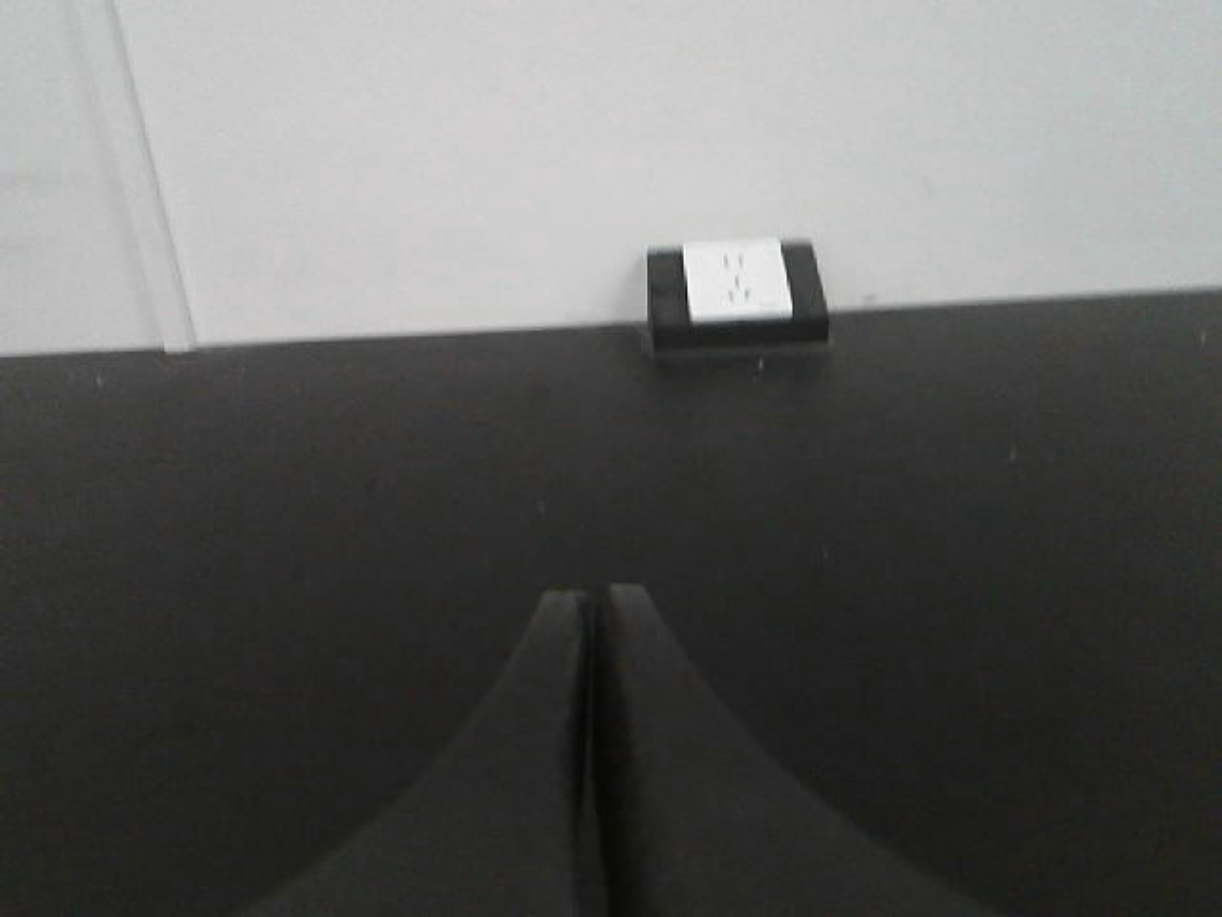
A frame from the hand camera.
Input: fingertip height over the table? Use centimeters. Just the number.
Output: 20.3
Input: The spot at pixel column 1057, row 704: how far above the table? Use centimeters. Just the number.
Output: 0.0
